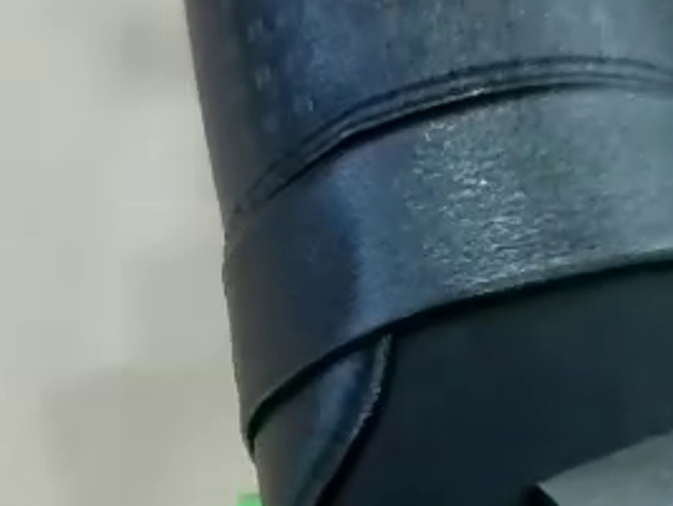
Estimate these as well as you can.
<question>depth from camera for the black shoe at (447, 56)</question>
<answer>9.3 centimetres</answer>
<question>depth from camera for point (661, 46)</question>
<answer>9.7 centimetres</answer>
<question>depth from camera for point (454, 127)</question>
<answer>9.1 centimetres</answer>
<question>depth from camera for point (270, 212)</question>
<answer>10.0 centimetres</answer>
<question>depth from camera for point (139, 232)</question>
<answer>25.8 centimetres</answer>
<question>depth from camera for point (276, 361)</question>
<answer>9.7 centimetres</answer>
